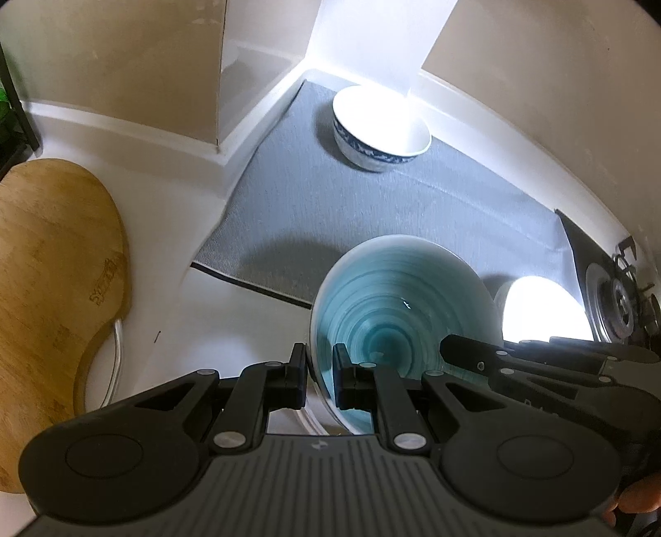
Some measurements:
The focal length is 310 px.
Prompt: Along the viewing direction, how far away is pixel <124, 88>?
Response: 0.203 m

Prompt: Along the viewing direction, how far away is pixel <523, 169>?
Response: 0.487 m

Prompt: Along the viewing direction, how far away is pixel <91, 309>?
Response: 0.205 m

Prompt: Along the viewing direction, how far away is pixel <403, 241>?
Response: 0.176 m

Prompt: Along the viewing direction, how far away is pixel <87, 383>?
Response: 0.193 m

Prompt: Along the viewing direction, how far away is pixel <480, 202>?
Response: 0.391 m

